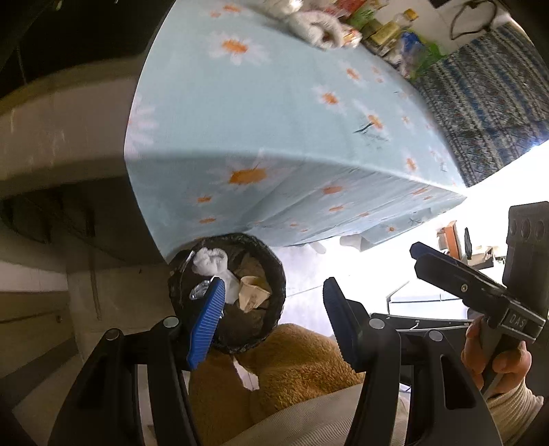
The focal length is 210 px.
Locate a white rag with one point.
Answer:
[316, 25]

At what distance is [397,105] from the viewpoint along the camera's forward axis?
0.947ft

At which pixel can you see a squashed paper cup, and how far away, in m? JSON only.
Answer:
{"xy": [252, 292], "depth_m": 0.478}

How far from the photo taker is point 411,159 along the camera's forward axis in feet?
0.773

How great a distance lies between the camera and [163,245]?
11.64 inches

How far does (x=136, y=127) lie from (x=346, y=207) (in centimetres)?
29.4

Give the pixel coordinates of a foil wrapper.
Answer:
(199, 292)

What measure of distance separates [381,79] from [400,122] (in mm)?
132

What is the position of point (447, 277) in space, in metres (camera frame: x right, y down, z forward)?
(0.123, 0.034, 0.112)

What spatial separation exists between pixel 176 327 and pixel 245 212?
194mm

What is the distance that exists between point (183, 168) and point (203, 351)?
0.097m

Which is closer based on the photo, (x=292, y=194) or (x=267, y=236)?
(x=292, y=194)

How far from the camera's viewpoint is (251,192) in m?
0.181

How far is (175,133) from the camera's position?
0.095 meters

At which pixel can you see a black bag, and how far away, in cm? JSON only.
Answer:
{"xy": [270, 264], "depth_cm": 48.1}

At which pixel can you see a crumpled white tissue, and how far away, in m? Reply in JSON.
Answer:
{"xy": [209, 260], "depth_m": 0.451}

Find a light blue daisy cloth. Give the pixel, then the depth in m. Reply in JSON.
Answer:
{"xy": [274, 120], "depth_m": 0.130}

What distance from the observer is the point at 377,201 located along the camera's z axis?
1.007 ft

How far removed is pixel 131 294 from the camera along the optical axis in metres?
0.703

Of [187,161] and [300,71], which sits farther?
[300,71]

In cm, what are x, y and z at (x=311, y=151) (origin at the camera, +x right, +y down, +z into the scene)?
(2.5, -5.4, 13.9)

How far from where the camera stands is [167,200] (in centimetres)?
14.9
